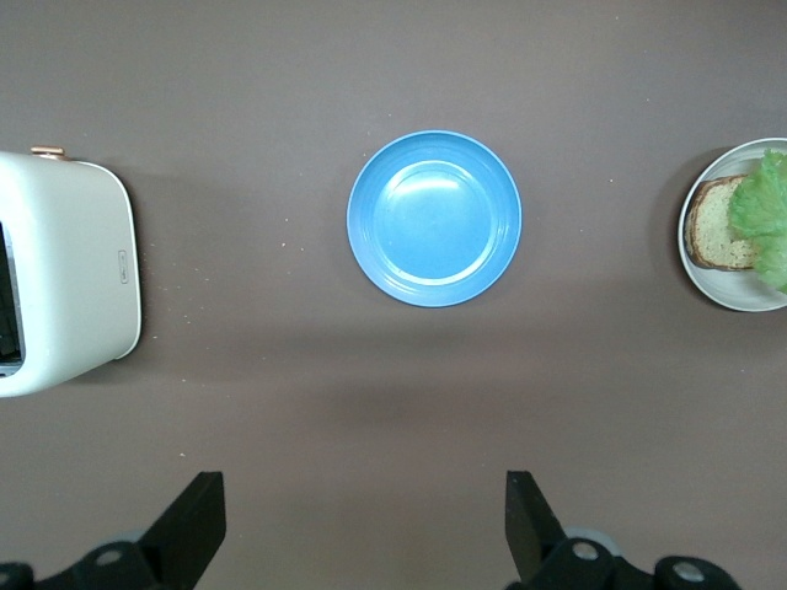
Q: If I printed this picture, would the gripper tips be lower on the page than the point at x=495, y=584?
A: No.
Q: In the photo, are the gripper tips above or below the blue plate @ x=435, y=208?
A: Below.
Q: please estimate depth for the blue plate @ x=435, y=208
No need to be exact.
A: 56 cm.
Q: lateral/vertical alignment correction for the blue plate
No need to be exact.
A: Right: 5 cm, up: 13 cm.
